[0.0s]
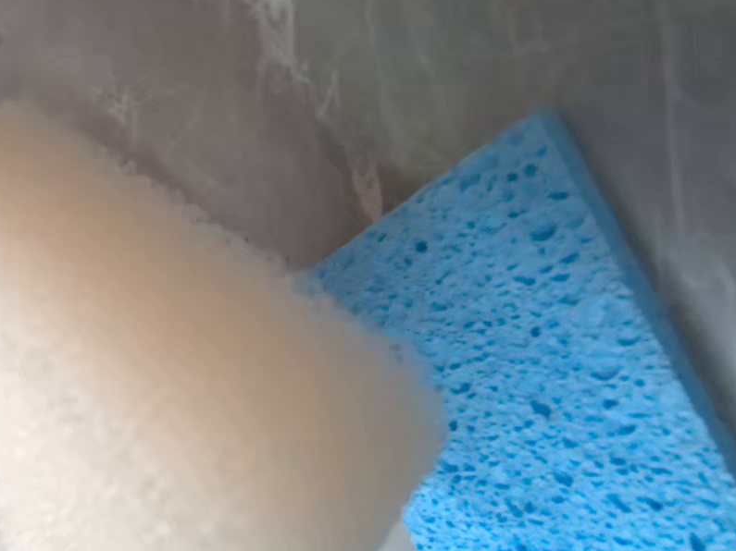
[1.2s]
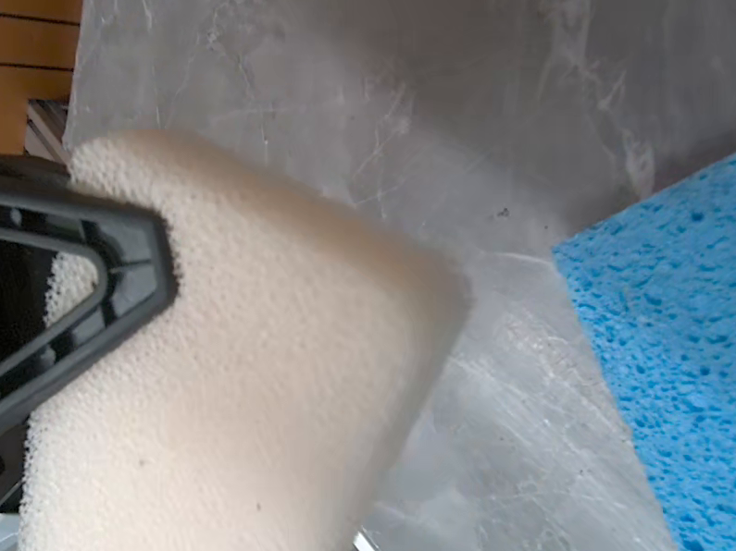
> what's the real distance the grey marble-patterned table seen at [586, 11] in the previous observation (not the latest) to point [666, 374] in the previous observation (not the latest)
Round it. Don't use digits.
Seven centimetres
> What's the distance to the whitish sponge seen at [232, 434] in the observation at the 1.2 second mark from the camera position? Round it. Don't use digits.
Eleven centimetres
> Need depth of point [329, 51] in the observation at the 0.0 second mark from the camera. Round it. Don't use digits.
Eighteen centimetres
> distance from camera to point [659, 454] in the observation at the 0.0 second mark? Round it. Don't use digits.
Fifteen centimetres
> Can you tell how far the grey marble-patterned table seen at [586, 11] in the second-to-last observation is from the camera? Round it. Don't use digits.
Fifteen centimetres
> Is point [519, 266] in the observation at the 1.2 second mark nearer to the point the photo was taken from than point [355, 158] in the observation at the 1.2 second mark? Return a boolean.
True
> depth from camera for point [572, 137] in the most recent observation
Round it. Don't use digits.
Twenty-five centimetres
